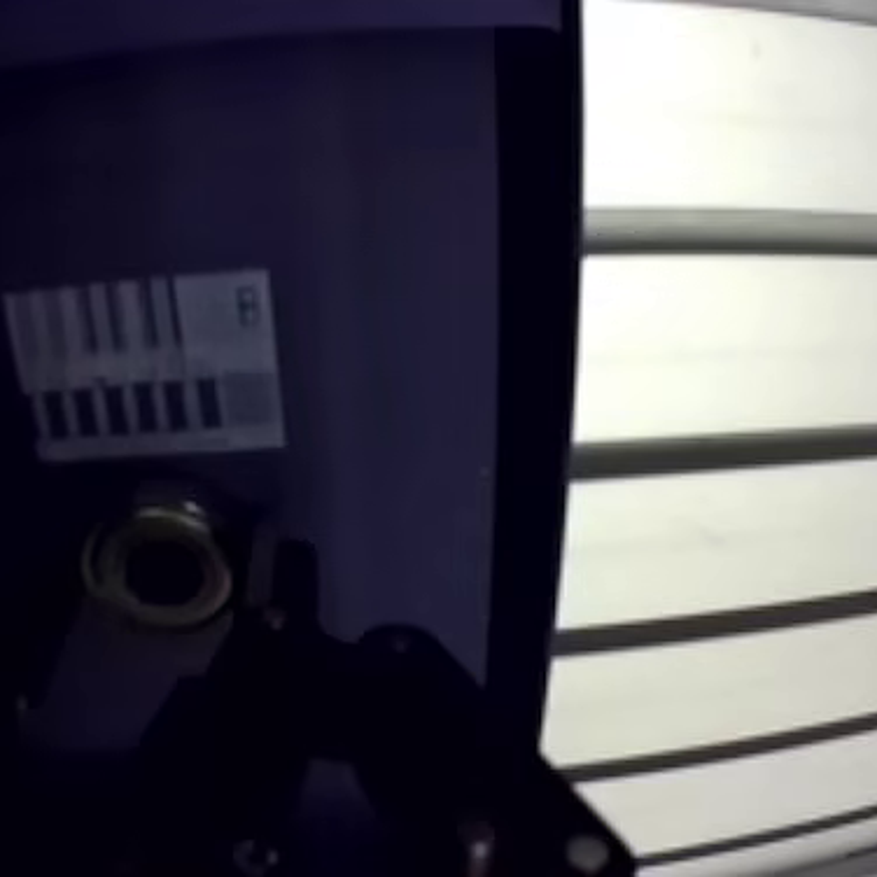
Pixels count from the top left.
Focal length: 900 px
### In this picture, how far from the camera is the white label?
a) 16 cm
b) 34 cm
a

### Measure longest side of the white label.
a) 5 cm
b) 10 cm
a

